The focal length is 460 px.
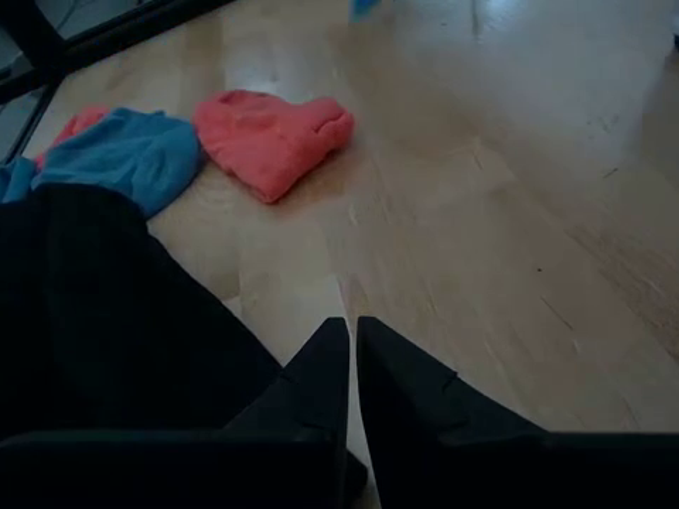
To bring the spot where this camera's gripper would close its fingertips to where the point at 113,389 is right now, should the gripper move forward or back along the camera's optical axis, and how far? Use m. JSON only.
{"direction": "forward", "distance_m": 0.021}

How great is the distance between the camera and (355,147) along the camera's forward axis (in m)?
0.251

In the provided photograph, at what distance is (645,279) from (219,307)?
0.500 ft

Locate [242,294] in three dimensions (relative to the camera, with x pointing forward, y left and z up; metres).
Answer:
(0.200, 0.043, -0.018)

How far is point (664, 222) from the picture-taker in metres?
0.169

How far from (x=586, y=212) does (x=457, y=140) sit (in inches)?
2.91

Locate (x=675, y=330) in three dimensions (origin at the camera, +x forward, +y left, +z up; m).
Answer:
(0.142, -0.099, -0.022)

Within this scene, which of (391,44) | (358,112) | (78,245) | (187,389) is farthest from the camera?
(391,44)

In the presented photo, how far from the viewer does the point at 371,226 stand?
20.7 centimetres

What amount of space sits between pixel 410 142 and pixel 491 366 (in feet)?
0.433

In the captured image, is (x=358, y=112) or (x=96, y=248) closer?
(x=96, y=248)

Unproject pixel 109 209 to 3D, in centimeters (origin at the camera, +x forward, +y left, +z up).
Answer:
(21.9, 11.4, 2.2)

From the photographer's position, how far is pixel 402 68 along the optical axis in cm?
29.6

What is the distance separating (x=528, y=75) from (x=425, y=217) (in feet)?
0.370

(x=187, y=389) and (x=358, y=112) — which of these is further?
(x=358, y=112)

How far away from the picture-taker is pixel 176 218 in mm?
254

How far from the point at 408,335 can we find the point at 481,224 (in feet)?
0.193

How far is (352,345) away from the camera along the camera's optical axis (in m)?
0.161

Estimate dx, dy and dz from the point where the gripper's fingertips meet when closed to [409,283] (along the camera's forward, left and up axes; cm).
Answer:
(7.0, -2.5, 0.8)

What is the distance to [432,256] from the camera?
7.33 inches

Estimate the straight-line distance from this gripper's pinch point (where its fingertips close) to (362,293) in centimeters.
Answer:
7.3

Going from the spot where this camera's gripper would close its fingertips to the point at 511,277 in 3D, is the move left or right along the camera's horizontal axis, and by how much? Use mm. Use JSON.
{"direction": "right", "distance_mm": 60}

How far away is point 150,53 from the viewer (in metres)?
0.480

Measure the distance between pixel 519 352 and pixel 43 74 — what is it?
59.7 centimetres

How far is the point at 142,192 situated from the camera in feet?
0.854

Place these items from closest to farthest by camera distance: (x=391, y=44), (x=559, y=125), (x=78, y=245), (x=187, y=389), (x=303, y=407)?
1. (x=303, y=407)
2. (x=187, y=389)
3. (x=78, y=245)
4. (x=559, y=125)
5. (x=391, y=44)

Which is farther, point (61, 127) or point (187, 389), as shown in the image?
point (61, 127)
